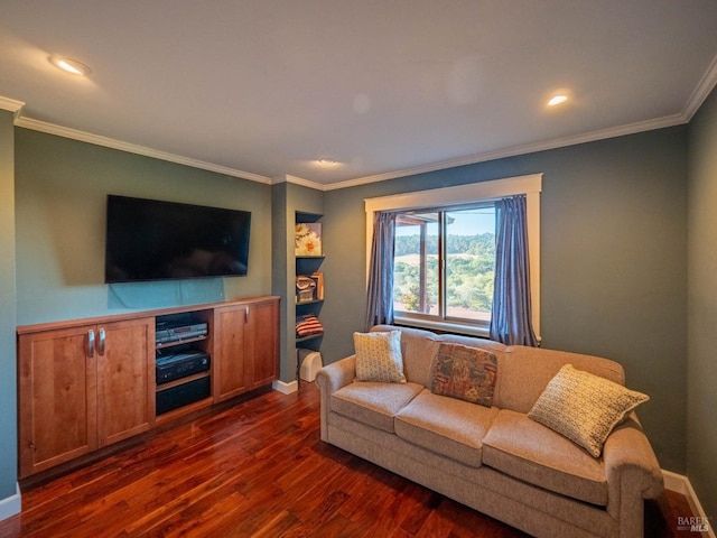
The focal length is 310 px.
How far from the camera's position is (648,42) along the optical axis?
139 centimetres

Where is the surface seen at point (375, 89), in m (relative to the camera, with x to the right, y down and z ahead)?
(0.10, -1.02, 1.78)

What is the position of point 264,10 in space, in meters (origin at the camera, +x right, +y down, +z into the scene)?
(-0.36, -1.01, 1.22)

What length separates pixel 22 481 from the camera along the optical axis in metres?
2.12

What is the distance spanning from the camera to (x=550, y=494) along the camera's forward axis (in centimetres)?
167

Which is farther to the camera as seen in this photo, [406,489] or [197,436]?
[197,436]

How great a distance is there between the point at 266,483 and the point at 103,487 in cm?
110

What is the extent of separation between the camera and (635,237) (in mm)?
2277

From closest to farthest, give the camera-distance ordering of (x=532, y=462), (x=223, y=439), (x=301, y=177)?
(x=532, y=462), (x=223, y=439), (x=301, y=177)

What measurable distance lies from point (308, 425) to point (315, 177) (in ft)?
8.72

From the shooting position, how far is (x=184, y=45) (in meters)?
1.42

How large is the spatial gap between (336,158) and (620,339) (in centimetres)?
275

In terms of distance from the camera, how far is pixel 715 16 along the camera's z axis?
1.24m

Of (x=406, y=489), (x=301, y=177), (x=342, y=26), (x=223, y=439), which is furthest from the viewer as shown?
(x=301, y=177)

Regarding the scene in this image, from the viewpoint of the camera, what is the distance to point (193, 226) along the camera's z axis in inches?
117

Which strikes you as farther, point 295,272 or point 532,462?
point 295,272

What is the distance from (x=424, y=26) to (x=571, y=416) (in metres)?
2.22

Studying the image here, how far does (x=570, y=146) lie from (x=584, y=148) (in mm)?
95

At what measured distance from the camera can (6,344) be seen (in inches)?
76.0

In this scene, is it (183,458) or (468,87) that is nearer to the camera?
(468,87)

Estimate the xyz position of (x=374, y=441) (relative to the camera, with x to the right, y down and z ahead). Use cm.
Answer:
(12, 127, 231)

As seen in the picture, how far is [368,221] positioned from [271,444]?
2452 millimetres

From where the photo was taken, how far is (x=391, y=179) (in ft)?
11.6
